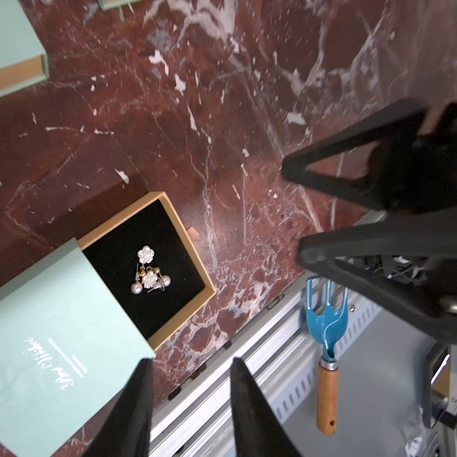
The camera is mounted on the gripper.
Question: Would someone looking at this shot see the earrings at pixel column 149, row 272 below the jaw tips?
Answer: no

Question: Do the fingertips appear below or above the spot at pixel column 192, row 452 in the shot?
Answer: above

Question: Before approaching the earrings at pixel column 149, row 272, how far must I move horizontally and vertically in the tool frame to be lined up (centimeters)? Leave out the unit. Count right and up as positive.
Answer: (-3.0, -2.4)

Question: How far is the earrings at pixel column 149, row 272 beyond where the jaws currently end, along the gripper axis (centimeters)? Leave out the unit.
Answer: 9.0

